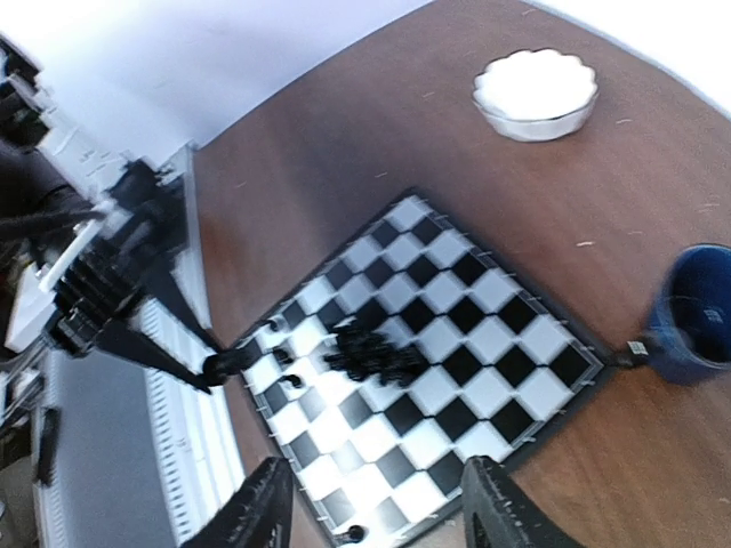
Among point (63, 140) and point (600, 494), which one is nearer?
point (63, 140)

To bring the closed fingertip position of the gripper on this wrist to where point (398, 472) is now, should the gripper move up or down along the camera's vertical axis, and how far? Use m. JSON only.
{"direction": "down", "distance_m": 0.109}

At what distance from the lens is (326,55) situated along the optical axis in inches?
26.98

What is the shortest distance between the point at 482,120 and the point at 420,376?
0.317m

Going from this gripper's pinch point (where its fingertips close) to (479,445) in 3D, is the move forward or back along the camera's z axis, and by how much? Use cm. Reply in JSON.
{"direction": "forward", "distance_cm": 18.1}

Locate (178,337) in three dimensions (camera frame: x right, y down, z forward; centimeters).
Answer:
(-26.1, 9.0, 47.8)

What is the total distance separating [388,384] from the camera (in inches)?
12.79

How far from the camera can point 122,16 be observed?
1.615ft

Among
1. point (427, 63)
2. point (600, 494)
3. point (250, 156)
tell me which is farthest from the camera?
point (250, 156)

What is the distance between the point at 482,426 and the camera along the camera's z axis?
279 millimetres

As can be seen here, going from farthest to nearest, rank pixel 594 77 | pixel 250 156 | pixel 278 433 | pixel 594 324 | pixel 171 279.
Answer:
pixel 250 156
pixel 594 77
pixel 278 433
pixel 594 324
pixel 171 279

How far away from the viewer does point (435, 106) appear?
1.593 feet

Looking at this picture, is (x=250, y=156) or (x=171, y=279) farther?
(x=250, y=156)

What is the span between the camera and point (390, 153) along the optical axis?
47.6 cm

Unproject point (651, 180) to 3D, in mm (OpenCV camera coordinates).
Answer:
(288, -93, 320)

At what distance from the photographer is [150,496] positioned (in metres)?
0.379

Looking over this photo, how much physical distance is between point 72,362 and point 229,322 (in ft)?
1.411

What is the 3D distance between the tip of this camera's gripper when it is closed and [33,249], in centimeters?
22.0

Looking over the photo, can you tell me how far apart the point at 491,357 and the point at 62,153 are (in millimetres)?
361

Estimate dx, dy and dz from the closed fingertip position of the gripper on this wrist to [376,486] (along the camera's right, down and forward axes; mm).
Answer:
(2, 124, 195)

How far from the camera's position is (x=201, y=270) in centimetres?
52.2

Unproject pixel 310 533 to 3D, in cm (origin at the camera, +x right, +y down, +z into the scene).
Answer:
(-5.7, 24.4, 30.0)

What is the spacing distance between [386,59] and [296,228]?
1.119 ft

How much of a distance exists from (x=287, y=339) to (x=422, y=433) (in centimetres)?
17.0

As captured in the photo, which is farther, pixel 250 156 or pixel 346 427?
pixel 250 156

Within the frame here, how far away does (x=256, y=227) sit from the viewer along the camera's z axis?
1.678ft

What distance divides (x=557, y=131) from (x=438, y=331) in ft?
0.841
